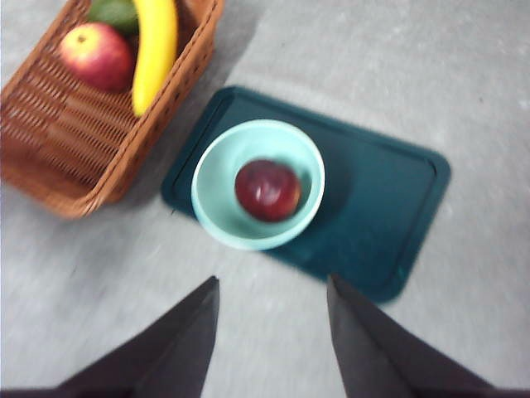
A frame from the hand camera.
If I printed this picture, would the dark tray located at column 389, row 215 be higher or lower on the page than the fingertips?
higher

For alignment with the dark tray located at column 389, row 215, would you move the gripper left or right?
right

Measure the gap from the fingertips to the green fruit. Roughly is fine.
about 42 centimeters

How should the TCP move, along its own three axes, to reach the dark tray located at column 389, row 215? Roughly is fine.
11 centimeters right, 7 centimeters down, 22 centimeters forward

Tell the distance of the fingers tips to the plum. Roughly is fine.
about 21 centimeters

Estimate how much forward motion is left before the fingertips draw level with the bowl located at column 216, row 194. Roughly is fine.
about 24 centimeters

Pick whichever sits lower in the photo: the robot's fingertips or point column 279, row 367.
point column 279, row 367

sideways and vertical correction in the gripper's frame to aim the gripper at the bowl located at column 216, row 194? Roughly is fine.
5 centimeters left, 6 centimeters down

